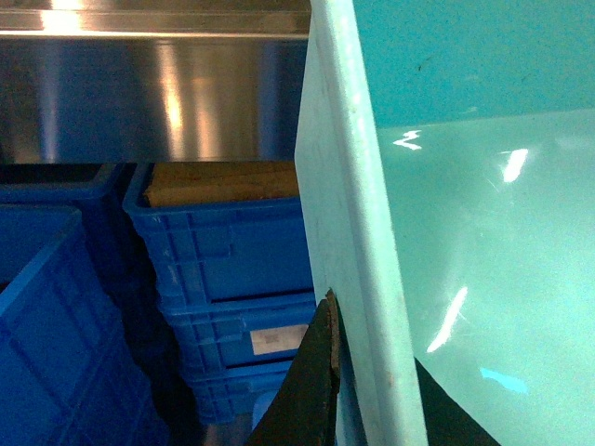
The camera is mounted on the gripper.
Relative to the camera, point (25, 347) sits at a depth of 316 mm.
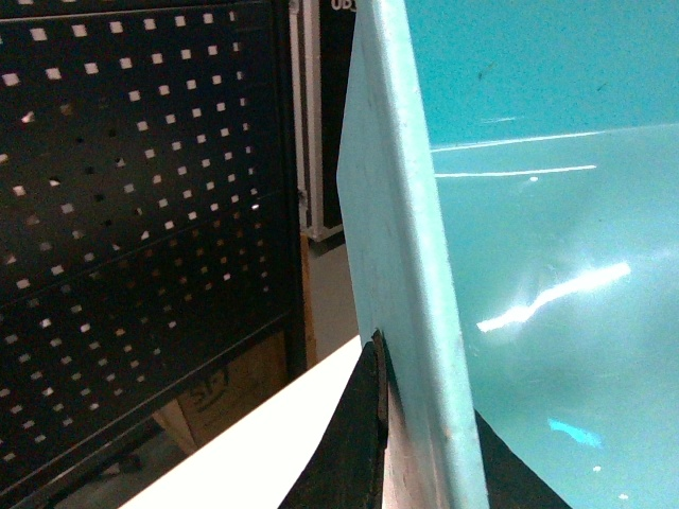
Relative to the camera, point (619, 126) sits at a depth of 168 mm.
